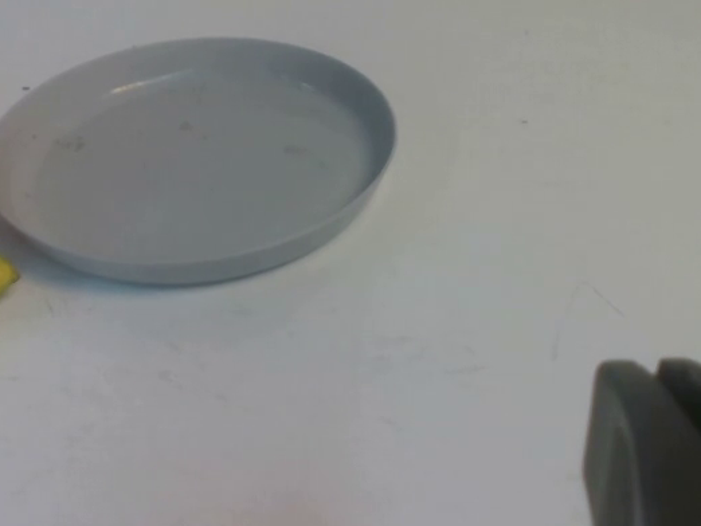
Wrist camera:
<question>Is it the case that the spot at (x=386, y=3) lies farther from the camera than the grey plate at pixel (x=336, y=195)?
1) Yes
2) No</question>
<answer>1</answer>
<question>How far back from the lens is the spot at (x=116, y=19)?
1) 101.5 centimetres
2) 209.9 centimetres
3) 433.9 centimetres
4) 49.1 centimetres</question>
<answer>4</answer>
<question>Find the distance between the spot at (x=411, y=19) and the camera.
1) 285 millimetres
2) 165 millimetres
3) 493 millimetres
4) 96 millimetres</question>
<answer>3</answer>
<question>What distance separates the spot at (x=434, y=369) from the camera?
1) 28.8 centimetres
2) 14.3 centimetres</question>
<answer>1</answer>
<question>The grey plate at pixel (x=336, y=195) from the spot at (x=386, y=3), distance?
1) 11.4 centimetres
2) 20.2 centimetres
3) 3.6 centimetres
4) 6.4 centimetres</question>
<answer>2</answer>
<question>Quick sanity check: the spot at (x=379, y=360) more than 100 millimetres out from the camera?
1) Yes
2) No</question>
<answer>1</answer>
